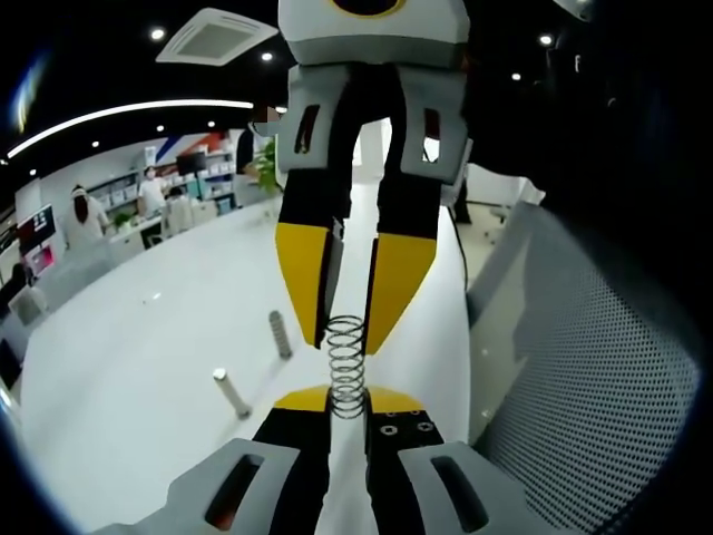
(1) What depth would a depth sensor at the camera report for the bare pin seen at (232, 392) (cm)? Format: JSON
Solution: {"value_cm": 15.9}
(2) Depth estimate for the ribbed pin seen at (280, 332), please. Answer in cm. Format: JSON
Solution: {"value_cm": 23.2}
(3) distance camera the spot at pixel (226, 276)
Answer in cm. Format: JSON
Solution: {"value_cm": 45.2}
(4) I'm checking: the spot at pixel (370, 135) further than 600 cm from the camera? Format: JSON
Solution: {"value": false}
